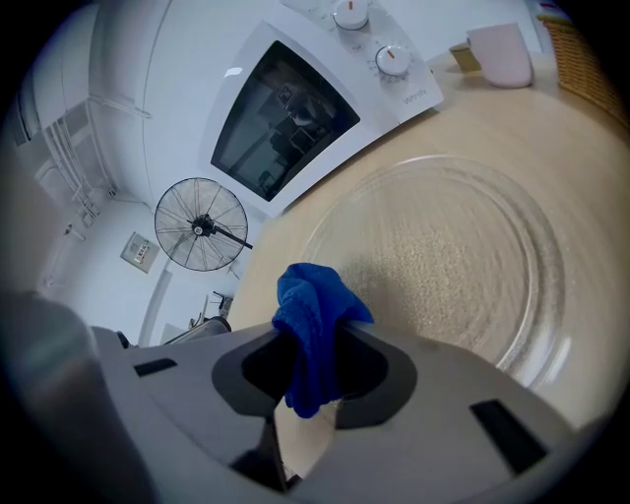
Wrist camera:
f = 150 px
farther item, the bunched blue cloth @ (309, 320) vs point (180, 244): Point (180, 244).
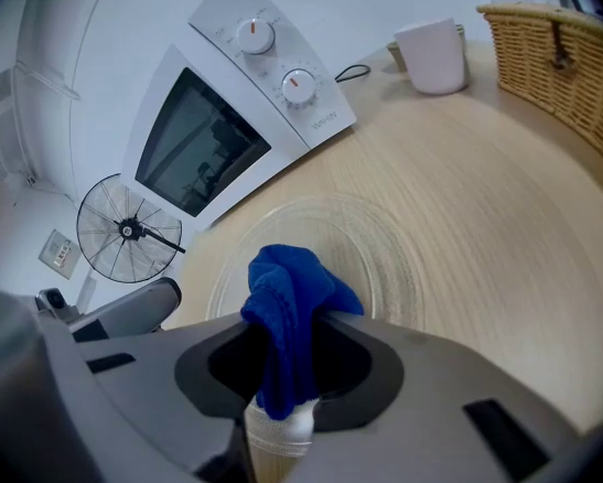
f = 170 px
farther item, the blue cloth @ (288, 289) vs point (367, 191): Point (367, 191).
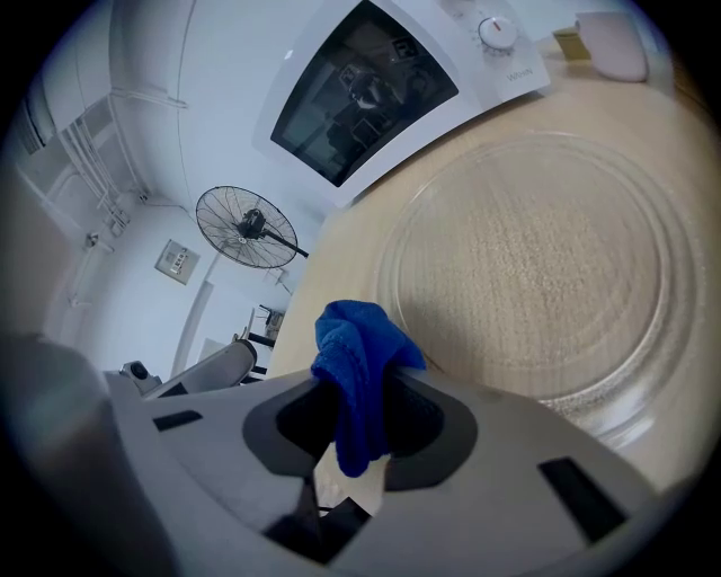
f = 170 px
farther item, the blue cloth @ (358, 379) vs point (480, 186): Point (480, 186).
